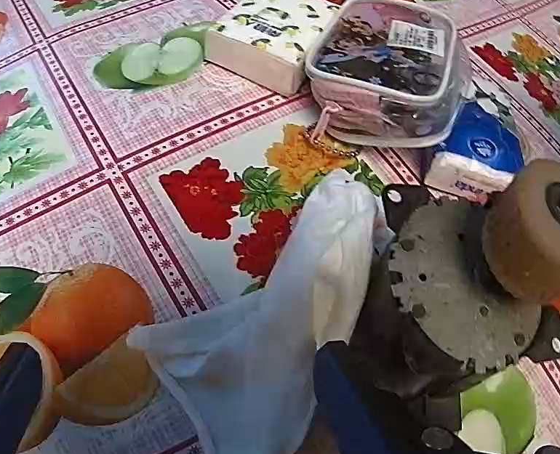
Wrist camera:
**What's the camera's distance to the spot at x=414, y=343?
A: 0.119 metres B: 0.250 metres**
A: 0.119 metres

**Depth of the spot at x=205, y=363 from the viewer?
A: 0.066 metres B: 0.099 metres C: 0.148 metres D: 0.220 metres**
C: 0.148 metres

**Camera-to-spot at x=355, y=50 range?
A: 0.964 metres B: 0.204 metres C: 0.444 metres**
B: 0.204 metres

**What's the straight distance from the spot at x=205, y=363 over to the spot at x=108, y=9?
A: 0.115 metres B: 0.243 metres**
B: 0.243 metres

